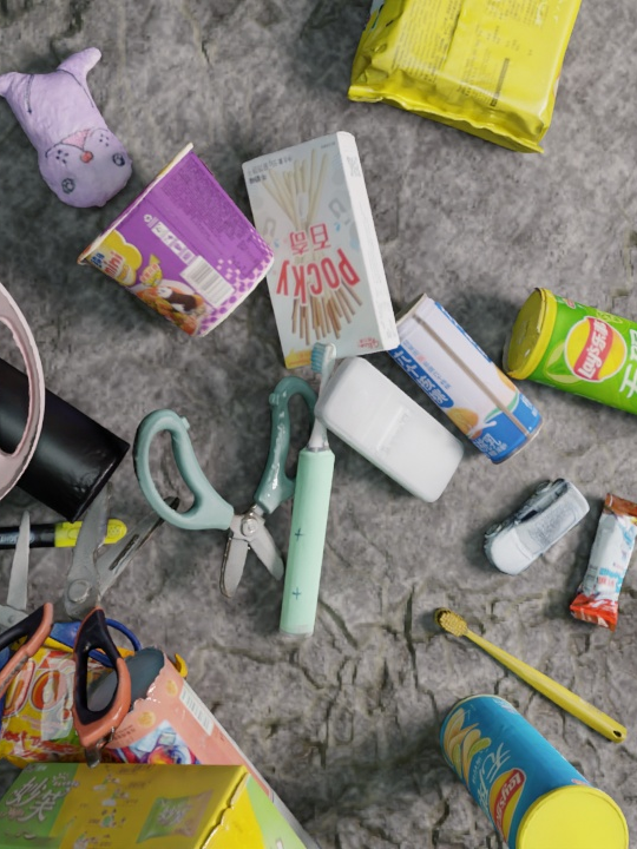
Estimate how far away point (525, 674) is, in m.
0.854
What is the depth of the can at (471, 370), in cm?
81.9
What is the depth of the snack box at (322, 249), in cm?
78.7
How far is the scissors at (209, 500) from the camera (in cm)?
77.3
